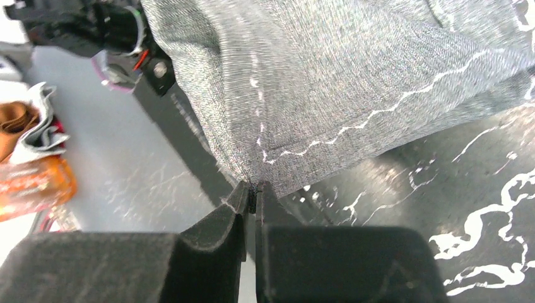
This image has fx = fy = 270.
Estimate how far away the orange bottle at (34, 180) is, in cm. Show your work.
True span ≈ 9.6 cm
Edge pixels: (32, 162), (39, 211)
Span in the image = √((39 - 32)² + (211 - 162)²) = 49 px
Depth = focal length × true span / span in the image = 270 × 9.6 / 49 = 52.9 cm
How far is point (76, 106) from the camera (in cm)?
52.0
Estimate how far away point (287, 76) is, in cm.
17.1
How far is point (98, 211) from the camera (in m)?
0.546
